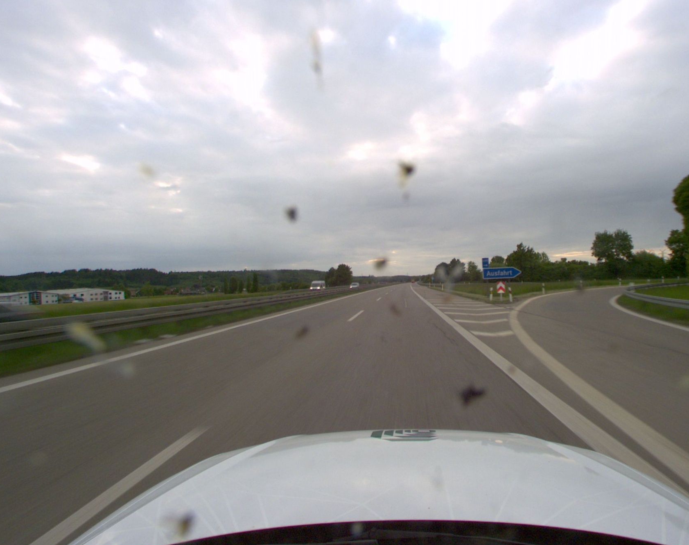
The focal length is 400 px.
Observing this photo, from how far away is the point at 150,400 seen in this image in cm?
565

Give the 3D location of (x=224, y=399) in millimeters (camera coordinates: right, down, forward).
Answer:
(-1515, 1639, 5425)

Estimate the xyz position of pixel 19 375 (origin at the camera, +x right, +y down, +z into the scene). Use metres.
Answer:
(-5.65, 1.82, 7.88)

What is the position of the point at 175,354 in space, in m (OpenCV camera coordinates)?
(-3.66, 1.81, 9.37)

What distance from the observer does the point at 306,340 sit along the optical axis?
10.7m

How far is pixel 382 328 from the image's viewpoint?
42.1 feet

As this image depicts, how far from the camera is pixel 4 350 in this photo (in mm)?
8472

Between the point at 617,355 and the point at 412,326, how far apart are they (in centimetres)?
682

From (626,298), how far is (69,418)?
91.3ft

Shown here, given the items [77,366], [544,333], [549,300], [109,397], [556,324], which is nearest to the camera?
[109,397]

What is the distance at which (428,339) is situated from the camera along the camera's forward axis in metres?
10.1

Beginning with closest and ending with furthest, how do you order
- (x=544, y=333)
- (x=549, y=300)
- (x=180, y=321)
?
(x=544, y=333), (x=180, y=321), (x=549, y=300)

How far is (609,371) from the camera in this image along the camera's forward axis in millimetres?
5798

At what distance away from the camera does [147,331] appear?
42.7 feet

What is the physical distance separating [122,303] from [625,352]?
38.6 metres

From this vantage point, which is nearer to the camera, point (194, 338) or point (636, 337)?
point (636, 337)

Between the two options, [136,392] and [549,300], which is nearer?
[136,392]

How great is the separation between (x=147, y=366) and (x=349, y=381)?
4.28 m

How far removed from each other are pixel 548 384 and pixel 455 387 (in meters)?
1.32

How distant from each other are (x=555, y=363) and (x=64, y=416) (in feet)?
23.3

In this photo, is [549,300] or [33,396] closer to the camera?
[33,396]

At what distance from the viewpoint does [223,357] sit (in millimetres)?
8713

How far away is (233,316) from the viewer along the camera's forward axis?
18.5 meters
